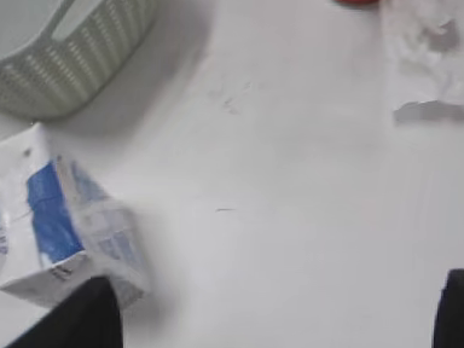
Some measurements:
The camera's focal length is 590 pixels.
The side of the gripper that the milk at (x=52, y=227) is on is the left.
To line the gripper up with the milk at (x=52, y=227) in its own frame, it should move 0.087 m left and 0.033 m down.
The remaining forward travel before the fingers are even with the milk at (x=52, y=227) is 0.110 m.
